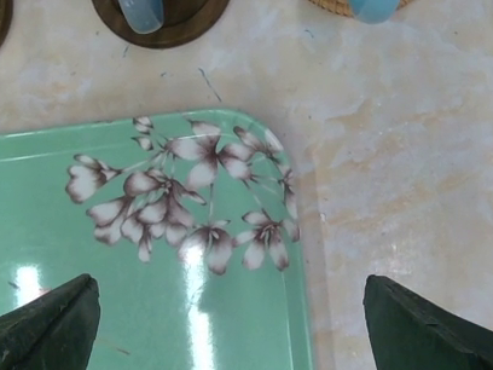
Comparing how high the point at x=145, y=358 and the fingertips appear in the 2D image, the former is lower.
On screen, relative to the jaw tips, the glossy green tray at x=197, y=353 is lower.
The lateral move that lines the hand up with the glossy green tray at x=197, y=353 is 1 in to the left.
